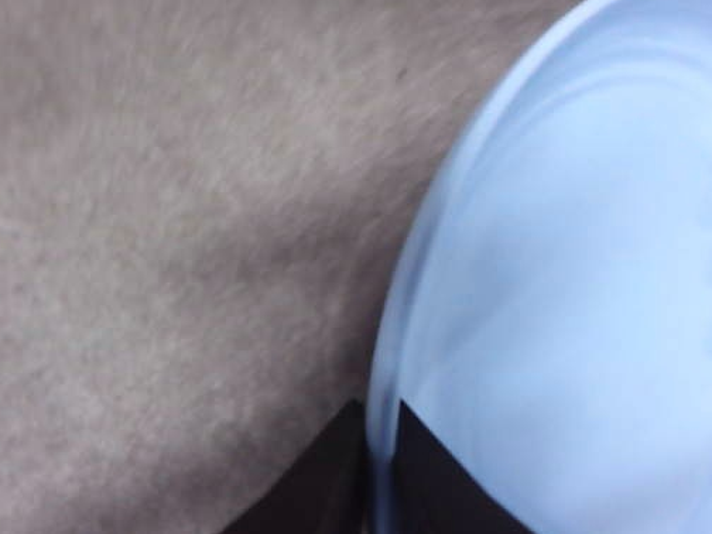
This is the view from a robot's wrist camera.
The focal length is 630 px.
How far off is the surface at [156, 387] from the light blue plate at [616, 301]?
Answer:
11.6 centimeters
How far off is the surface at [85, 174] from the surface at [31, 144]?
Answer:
1.2 centimeters
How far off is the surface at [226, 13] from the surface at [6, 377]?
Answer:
9.6 centimeters
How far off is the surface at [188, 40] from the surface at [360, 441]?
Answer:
10.3 centimeters
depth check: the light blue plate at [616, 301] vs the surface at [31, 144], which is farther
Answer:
the light blue plate at [616, 301]
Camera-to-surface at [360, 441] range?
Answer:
10.5 centimeters
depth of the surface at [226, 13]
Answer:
15.5 centimeters
